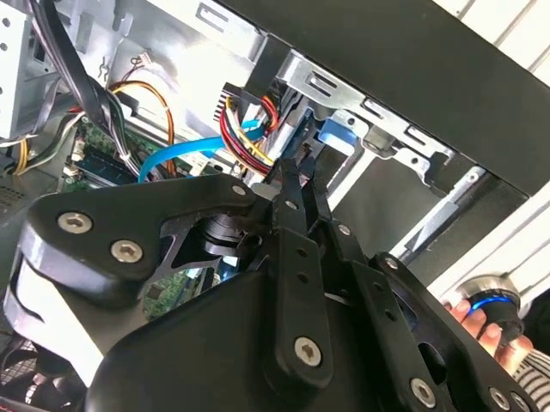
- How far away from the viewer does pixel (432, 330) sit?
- About 99 millimetres.
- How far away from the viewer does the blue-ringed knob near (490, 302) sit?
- About 376 millimetres.
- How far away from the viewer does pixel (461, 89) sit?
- About 126 millimetres.
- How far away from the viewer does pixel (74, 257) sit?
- About 62 millimetres.
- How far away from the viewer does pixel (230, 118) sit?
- About 161 millimetres.
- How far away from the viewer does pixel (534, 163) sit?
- About 138 millimetres.
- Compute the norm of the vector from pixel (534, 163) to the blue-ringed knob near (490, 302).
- About 301 millimetres.
